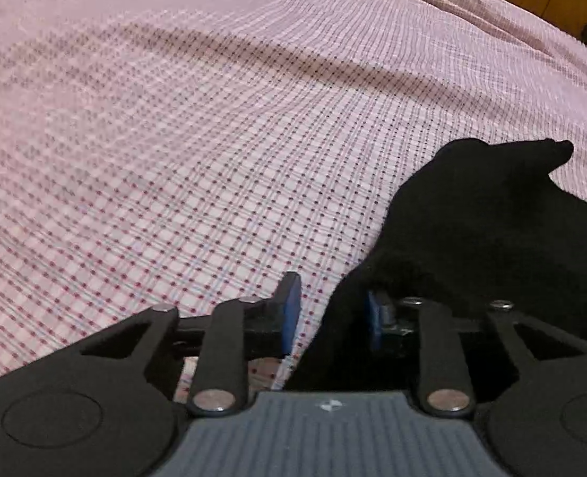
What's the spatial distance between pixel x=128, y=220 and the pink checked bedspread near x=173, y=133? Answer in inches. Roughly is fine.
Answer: about 3 inches
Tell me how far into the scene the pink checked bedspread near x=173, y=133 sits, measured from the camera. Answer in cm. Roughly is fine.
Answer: about 23 centimeters
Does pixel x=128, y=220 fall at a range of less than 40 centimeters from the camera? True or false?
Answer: true
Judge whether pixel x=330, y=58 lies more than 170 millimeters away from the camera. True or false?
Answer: true
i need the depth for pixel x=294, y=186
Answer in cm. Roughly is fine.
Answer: about 22 centimeters
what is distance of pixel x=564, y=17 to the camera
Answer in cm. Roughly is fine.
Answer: about 192 centimeters
